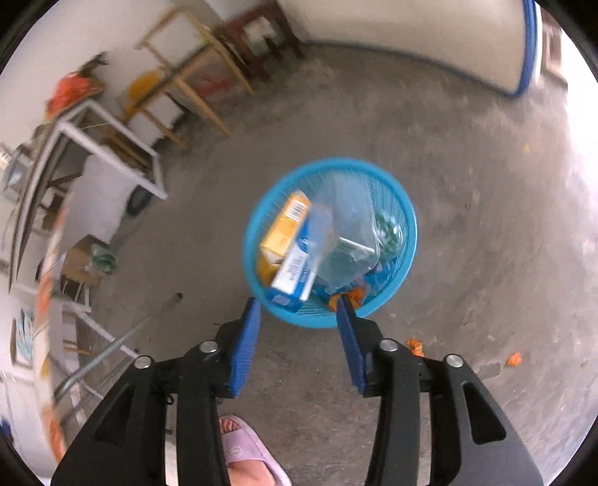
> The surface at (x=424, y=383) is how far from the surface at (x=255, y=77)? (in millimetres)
Roughly 1544 mm in a straight line.
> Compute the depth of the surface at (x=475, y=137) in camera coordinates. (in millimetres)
Roughly 438 mm from the viewpoint.
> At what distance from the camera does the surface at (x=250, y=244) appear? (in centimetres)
Close to 34.3 cm.
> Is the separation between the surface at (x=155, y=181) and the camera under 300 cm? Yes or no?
Yes
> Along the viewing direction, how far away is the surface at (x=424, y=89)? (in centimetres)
Roughly 56.8 cm from the viewpoint.
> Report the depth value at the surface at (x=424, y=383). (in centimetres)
I'd say 6.5 cm.
